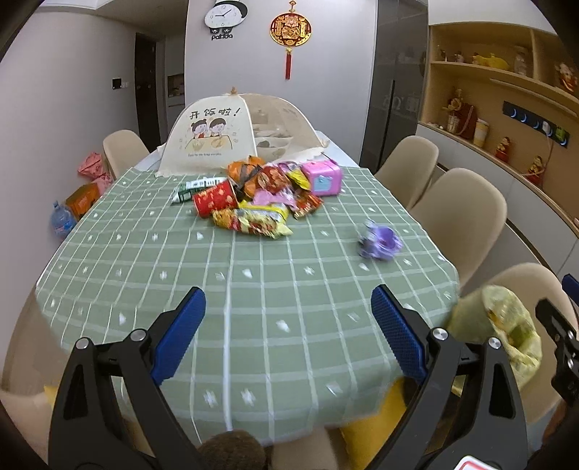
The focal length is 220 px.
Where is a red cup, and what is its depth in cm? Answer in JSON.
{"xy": [214, 198], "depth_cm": 42.7}
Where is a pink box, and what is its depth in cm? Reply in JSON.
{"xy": [322, 177], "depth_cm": 51.3}
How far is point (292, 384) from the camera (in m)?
0.210
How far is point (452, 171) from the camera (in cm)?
72.3
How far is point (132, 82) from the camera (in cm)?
209.7
